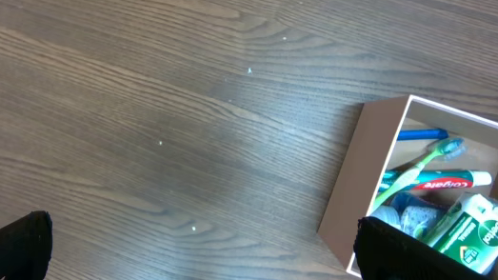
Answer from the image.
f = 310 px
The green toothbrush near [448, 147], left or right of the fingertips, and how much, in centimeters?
Around 29.7 centimeters to the right.
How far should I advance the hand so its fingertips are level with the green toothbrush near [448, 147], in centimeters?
Looks like 25.3 centimeters.
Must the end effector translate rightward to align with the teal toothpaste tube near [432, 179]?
yes
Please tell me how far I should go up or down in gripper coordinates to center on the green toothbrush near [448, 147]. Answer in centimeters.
For the arm to point straight at the green toothbrush near [448, 147], its up/down shift in the end effector's frame is 12.5 centimeters down.
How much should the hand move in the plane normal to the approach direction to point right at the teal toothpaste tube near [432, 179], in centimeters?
Move 27.8 centimeters to the right and 16.1 centimeters down.
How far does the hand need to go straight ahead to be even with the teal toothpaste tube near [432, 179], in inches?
9.2 inches.
